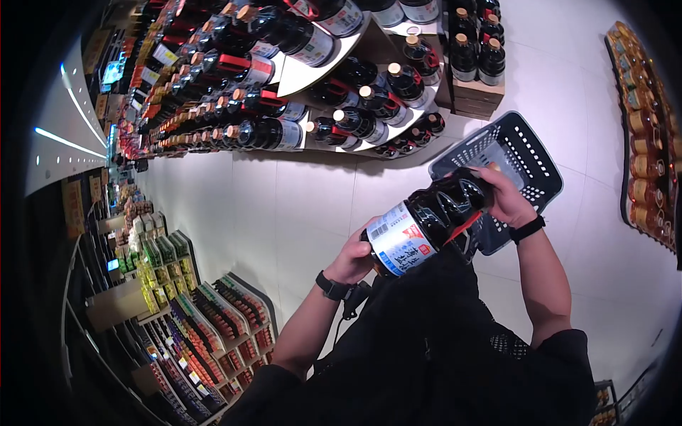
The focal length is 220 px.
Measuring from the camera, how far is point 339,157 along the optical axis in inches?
61.45

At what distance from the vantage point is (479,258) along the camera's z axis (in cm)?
141.5

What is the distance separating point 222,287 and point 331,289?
9.042 feet

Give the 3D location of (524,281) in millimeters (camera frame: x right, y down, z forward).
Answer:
(310, 115, 317)

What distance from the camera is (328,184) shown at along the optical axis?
5.457 feet

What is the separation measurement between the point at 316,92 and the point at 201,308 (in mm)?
2587

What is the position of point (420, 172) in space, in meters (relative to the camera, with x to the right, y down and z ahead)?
(0.382, -0.301, 1.322)

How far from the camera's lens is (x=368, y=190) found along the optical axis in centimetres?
151.6

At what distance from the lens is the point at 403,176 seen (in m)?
1.39

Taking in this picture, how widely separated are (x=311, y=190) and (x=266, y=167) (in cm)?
63.4

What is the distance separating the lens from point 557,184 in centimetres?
60.0

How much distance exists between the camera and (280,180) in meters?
1.87

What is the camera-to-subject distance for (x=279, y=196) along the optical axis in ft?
6.30

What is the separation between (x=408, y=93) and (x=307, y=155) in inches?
49.46

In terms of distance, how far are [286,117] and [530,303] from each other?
81.3 centimetres

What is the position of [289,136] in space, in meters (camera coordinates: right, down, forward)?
(-0.221, -0.266, 0.638)

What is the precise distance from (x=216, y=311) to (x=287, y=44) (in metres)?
2.56

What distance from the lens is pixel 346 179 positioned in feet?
5.20
